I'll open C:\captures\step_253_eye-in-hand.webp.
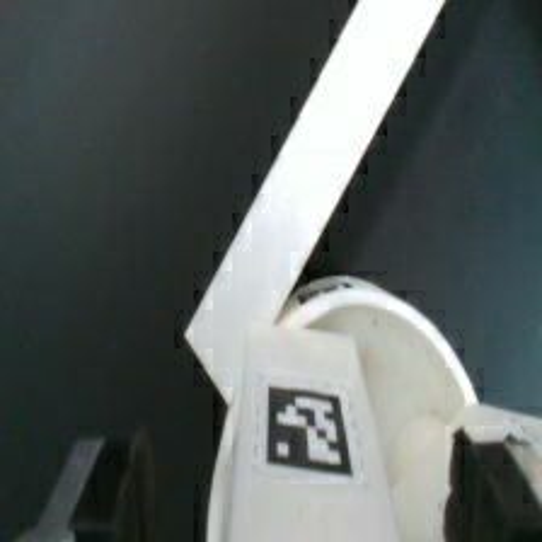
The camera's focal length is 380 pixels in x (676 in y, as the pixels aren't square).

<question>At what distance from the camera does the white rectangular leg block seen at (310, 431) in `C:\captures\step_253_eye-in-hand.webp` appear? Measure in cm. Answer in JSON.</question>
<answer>{"estimate_cm": 9.1}</answer>
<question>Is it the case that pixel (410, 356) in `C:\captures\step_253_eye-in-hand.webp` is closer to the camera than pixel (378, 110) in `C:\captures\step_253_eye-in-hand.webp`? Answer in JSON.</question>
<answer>{"estimate": false}</answer>
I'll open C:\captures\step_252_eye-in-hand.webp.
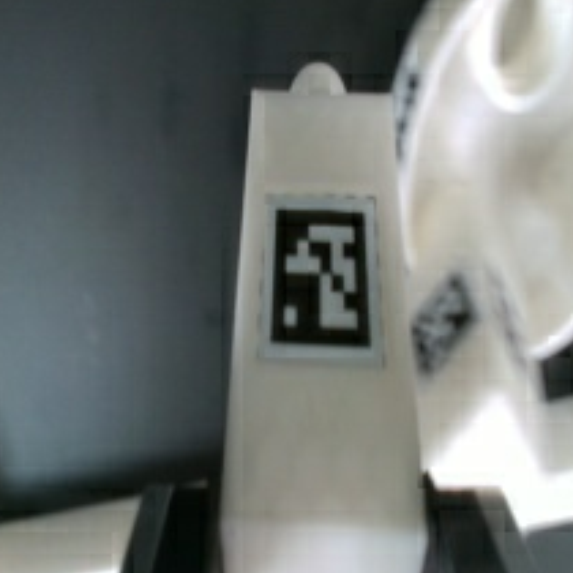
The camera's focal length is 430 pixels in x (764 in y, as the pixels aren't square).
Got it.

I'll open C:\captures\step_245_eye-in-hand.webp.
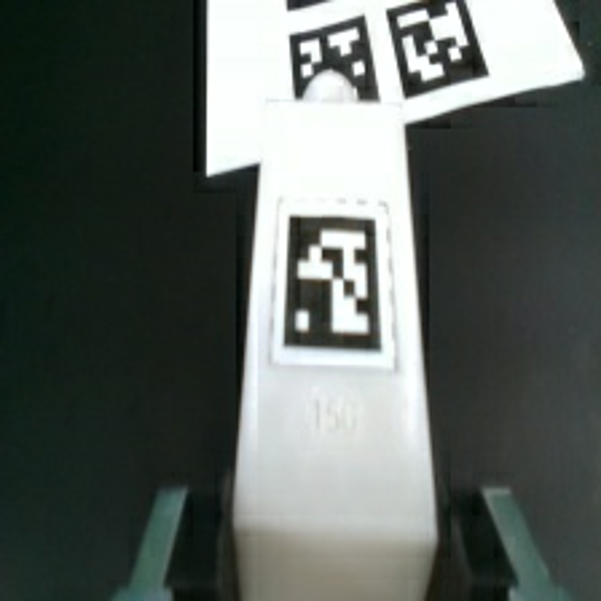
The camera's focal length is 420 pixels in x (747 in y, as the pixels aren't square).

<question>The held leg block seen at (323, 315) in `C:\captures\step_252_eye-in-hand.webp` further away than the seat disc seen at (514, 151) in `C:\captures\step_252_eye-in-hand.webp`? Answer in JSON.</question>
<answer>{"estimate": false}</answer>
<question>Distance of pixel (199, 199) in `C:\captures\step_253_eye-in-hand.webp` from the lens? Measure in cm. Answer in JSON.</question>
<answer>{"estimate_cm": 15.2}</answer>
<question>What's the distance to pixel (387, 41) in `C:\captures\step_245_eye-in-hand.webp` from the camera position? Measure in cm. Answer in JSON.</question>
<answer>{"estimate_cm": 25.5}</answer>
